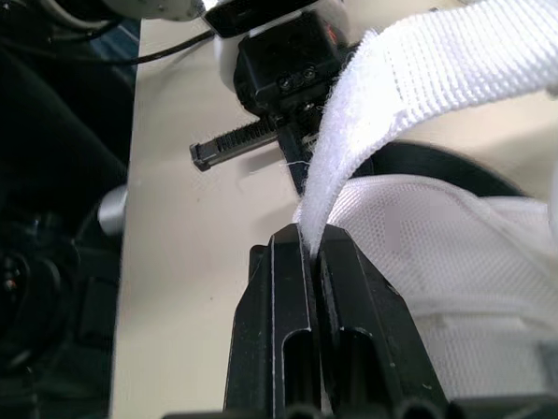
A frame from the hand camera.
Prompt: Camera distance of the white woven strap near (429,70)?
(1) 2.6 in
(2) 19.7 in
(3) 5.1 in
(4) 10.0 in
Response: 1

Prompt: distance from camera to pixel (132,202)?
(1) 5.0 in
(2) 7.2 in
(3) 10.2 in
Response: 3

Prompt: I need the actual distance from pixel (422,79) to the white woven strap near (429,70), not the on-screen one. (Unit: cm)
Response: 0.2 cm

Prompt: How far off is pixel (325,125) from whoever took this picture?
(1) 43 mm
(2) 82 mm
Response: 2

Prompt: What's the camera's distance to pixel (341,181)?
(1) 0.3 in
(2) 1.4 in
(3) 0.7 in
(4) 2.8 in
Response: 4

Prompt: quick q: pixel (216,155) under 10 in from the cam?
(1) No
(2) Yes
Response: 2

